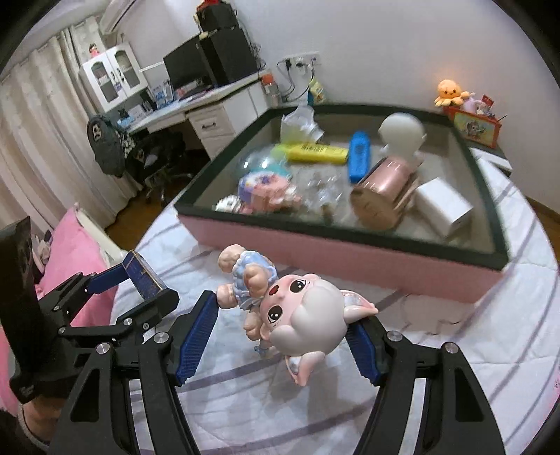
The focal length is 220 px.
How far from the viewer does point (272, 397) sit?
4.67 inches

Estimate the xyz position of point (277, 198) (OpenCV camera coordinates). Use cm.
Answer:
(0.2, -3.8, 19.4)

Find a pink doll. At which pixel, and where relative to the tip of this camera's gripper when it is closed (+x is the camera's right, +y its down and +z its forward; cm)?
(290, 308), offset (0.5, -0.8, -4.3)

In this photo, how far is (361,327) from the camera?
0.082 m

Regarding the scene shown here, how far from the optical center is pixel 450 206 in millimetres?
140

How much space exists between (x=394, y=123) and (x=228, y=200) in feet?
0.614

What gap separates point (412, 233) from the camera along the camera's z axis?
0.163 m

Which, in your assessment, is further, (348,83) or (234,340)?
(348,83)

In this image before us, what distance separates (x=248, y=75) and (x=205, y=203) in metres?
1.301

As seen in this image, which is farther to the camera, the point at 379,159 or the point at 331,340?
the point at 379,159

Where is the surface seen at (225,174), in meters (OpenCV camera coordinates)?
(-0.061, -0.080, 0.249)

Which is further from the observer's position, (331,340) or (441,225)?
(441,225)

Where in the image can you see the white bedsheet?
(496,362)

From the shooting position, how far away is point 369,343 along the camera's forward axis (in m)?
0.072

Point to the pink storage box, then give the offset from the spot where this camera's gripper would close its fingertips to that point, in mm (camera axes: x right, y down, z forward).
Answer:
(350,245), offset (44, -34, -4)

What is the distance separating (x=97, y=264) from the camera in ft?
1.630

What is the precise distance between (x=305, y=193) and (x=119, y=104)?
2.479 metres

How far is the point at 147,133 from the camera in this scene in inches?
57.82

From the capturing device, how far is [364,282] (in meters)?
0.153

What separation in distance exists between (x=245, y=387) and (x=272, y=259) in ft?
0.354
